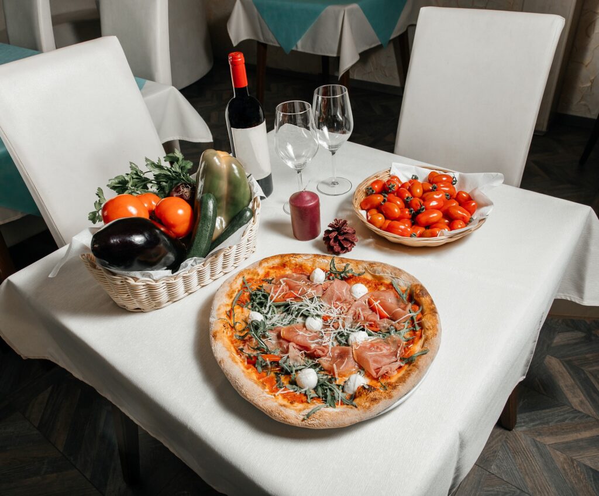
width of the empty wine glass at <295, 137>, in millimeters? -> around 70 mm
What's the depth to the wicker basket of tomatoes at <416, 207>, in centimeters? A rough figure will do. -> around 126 cm
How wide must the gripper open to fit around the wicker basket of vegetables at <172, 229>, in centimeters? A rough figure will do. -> around 30 cm
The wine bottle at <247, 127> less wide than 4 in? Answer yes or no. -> yes
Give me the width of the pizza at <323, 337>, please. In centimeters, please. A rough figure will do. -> around 34 cm
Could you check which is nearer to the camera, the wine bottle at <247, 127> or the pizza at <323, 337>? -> the pizza
